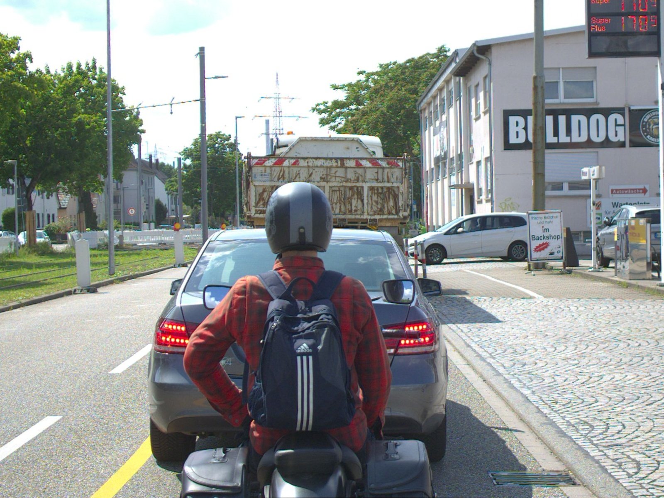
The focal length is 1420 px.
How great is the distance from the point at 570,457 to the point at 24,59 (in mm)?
53369

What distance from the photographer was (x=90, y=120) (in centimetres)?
7428

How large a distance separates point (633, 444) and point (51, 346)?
971 centimetres

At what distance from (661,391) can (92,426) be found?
476 centimetres

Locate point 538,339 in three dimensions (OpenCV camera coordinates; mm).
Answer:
(2520, 1093, 17313)

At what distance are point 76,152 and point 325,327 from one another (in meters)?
70.9

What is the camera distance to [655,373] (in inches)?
529

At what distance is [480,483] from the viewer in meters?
8.48

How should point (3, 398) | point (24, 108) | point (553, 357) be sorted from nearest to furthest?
point (3, 398), point (553, 357), point (24, 108)

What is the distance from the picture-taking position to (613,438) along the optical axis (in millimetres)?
9627

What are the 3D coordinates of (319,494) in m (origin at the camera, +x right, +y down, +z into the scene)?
(-0.04, 0.77, 4.52)

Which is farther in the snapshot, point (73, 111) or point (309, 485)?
point (73, 111)

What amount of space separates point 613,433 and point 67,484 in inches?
149

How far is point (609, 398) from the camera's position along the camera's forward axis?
11.8 meters

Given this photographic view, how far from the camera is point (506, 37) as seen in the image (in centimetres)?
4913

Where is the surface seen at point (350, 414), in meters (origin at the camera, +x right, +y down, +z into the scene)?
(0.06, 0.54, 4.65)

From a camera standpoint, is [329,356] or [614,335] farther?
[614,335]

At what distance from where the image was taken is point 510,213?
4656 cm

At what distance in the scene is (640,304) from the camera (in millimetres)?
22290

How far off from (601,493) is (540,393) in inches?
168

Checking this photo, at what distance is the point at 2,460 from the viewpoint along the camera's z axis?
9.13 meters

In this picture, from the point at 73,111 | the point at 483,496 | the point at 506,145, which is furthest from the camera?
the point at 73,111

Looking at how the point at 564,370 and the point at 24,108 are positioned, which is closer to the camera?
the point at 564,370
